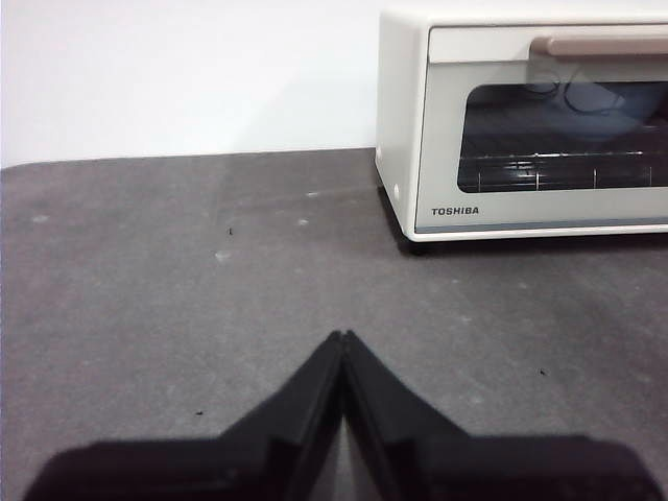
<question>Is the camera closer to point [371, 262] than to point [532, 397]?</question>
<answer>No.</answer>
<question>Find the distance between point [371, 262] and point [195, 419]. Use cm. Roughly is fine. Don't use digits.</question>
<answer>Twenty-one centimetres.</answer>
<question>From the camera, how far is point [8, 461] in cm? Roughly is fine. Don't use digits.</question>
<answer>Twenty-five centimetres.</answer>
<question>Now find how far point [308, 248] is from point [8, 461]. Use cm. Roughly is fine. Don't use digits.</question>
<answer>Twenty-seven centimetres.</answer>
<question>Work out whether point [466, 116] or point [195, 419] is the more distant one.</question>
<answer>Point [466, 116].</answer>
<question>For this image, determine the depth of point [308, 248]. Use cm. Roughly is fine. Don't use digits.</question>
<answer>Forty-five centimetres.</answer>
